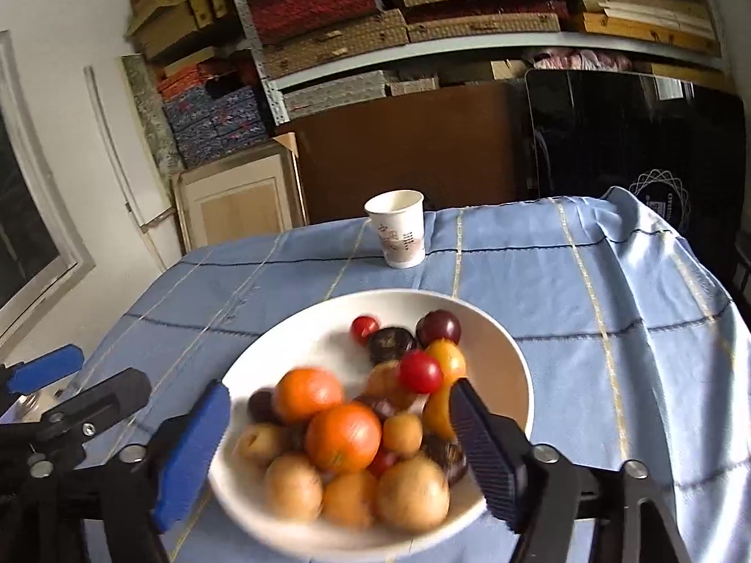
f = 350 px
- Suppose a half-photo thumbnail must include the part of the white bowl at (509, 360). Which half, right or left, should it show?
- right
- If this photo were printed mirror-reversed across a two-page spread, which page would the white bowl at (509, 360) be on, right or left?
- left
